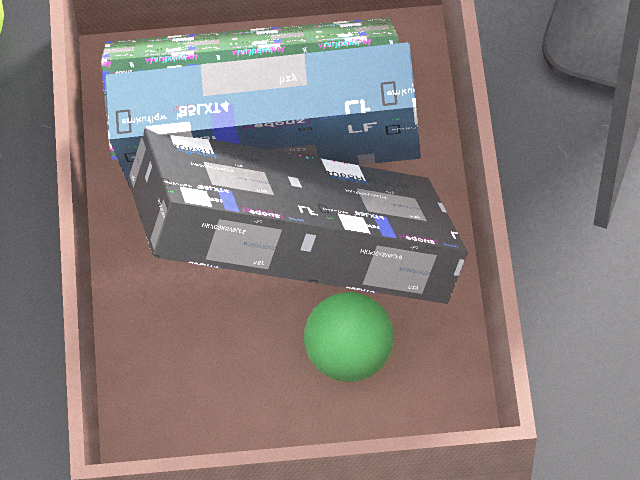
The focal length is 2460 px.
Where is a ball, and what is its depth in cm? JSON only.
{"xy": [348, 337], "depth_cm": 147.7}
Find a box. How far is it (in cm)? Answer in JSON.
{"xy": [295, 217], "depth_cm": 139.9}
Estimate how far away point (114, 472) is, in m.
1.367
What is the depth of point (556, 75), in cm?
162.8
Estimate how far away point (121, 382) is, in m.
1.523
